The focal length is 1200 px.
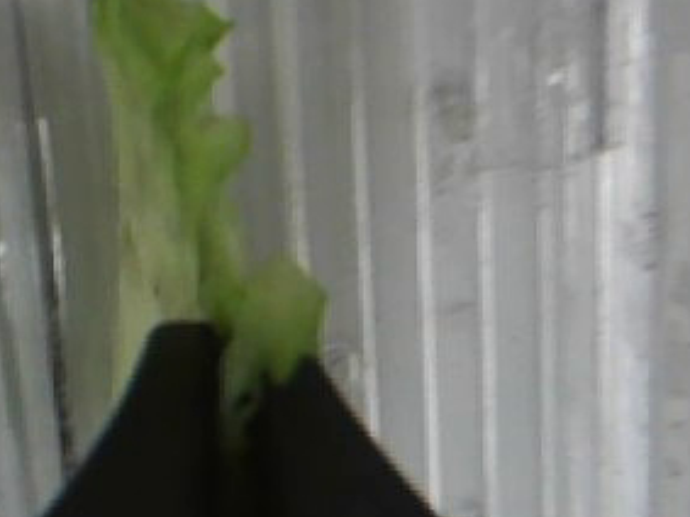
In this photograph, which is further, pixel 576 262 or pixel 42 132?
pixel 576 262

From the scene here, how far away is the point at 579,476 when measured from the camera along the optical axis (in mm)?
247

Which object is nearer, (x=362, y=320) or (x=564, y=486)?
(x=362, y=320)

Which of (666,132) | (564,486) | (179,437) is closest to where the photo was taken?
(179,437)

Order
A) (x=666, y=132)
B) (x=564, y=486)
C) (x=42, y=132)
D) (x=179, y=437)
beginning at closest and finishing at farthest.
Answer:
(x=179, y=437)
(x=42, y=132)
(x=666, y=132)
(x=564, y=486)

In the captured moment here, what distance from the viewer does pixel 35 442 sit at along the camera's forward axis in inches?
8.60

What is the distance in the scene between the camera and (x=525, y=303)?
0.231 m

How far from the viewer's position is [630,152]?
0.736ft

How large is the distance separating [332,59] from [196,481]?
12.6 centimetres

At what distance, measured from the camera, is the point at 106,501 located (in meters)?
0.086

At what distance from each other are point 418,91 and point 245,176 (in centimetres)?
3.4

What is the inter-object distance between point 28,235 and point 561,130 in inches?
3.80

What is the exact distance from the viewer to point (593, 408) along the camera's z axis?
0.796 ft

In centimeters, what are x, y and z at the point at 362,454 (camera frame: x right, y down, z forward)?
(0.1, 1.4, 9.3)

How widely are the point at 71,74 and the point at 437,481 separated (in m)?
0.105

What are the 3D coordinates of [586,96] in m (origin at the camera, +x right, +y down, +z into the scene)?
(0.043, -0.029, 0.219)

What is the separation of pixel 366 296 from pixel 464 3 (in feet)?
0.183

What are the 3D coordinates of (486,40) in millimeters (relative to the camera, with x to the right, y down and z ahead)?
(25, -38, 211)

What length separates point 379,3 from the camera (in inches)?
8.03

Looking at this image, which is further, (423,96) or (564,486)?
(564,486)

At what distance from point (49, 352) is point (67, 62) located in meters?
0.053

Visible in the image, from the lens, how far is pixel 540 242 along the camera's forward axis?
228 millimetres

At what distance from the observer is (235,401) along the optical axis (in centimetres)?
10.4
